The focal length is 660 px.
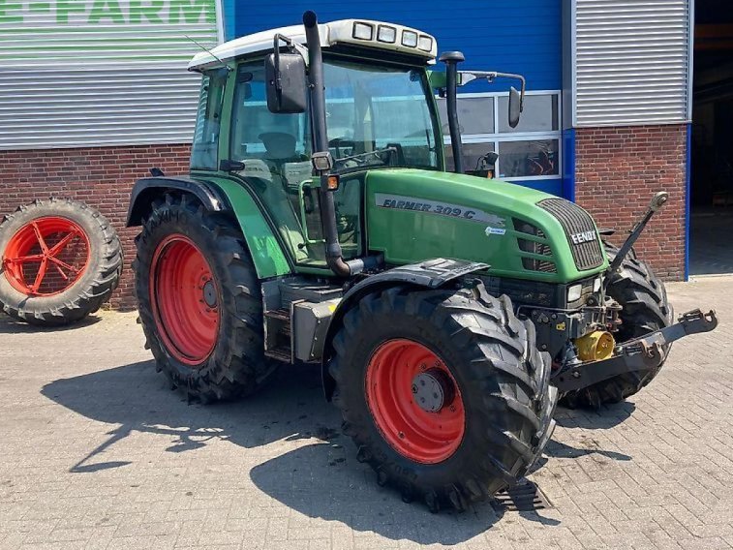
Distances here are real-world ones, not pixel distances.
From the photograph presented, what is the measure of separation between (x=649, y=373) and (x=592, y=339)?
78cm

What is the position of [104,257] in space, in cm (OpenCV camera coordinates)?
(-304, -21, 760)

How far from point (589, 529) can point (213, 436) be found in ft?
7.96

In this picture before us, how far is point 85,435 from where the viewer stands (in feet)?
14.6

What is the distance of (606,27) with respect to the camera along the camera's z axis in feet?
28.3

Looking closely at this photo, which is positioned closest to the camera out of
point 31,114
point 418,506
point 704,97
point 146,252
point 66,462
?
point 418,506

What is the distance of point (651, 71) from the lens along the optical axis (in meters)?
8.75

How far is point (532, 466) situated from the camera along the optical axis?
322cm

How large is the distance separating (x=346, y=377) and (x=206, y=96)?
2697mm

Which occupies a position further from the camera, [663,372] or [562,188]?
[562,188]

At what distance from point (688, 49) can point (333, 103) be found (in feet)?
21.7

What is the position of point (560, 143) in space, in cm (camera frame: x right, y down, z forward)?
(271, -184, 920)

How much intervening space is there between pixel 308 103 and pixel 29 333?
5255mm

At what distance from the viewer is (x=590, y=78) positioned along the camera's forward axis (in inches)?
343

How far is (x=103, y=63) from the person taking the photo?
26.3 ft

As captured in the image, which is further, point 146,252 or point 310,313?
point 146,252

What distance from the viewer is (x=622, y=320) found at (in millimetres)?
4427

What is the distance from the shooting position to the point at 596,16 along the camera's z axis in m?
8.61

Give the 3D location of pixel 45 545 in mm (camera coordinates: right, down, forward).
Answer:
(-1527, 1285, 3129)

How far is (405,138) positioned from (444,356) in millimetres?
1899

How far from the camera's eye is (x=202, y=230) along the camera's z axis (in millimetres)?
4610

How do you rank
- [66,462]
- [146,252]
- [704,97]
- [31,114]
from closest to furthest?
[66,462]
[146,252]
[31,114]
[704,97]

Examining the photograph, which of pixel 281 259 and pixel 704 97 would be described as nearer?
pixel 281 259
